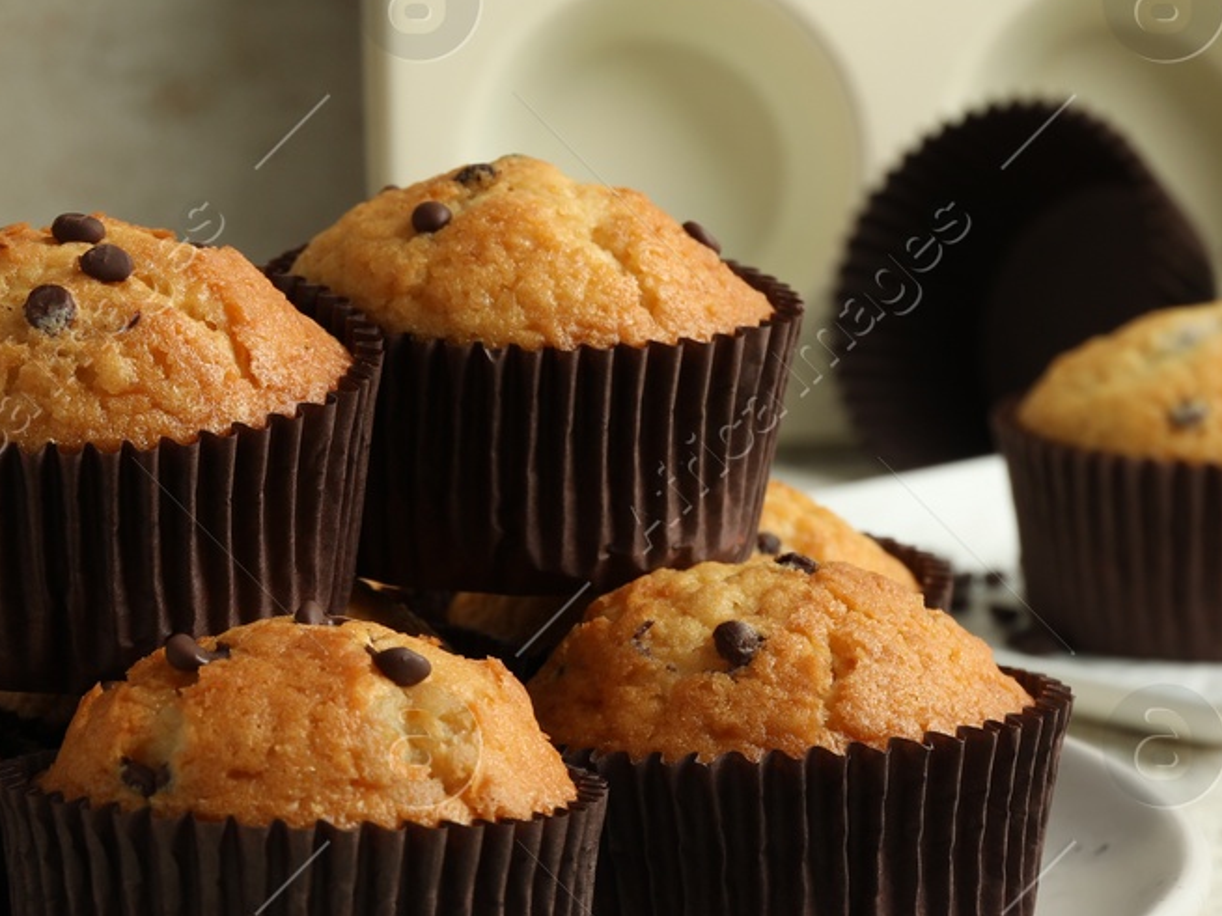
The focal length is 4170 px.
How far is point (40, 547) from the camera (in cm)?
53.0
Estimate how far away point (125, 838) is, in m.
0.497
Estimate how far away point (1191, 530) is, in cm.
70.3
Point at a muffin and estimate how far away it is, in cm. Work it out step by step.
Pixel: (301, 862)
Edge pixels: (10, 875), (594, 851)
Span in pixels = √((594 − 10)² + (875 − 851)²) = 584 px
Real span ≈ 7.0 cm
Distance = focal length × real span / span in pixels = 4170 × 7.0 / 584 = 50.0 cm
